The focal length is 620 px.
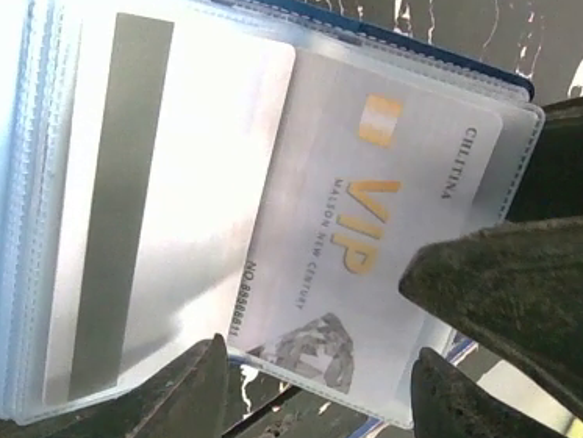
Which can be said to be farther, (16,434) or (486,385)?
(486,385)

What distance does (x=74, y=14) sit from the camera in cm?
10.6

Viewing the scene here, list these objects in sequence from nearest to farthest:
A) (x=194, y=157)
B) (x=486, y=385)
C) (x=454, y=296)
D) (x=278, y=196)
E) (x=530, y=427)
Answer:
1. (x=530, y=427)
2. (x=454, y=296)
3. (x=194, y=157)
4. (x=278, y=196)
5. (x=486, y=385)

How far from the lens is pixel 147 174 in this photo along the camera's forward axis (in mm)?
131

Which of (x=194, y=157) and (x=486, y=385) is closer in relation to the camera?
(x=194, y=157)

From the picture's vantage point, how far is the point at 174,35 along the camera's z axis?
12.2cm

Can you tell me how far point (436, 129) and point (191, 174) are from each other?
0.188 ft

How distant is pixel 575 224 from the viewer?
4.02 inches

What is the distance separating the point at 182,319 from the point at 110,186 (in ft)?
0.155

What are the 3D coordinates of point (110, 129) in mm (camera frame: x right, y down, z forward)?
(-34, -17, 120)

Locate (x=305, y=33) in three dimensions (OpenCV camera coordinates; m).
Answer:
(0.003, -0.044, 0.149)

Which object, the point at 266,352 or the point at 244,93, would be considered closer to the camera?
the point at 244,93

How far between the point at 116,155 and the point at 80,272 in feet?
0.084

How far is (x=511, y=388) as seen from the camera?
1.553ft

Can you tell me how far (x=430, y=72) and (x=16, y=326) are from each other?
106 mm

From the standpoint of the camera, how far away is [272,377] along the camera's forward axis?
0.227 meters

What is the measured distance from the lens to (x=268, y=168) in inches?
6.32

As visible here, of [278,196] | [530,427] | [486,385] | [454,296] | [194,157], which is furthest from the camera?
[486,385]

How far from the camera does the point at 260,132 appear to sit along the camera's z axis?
0.152 metres

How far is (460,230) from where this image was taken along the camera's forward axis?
0.145 m

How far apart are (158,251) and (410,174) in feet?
0.203

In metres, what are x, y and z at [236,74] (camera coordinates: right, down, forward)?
(-0.012, -0.032, 0.139)

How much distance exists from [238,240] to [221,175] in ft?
0.071
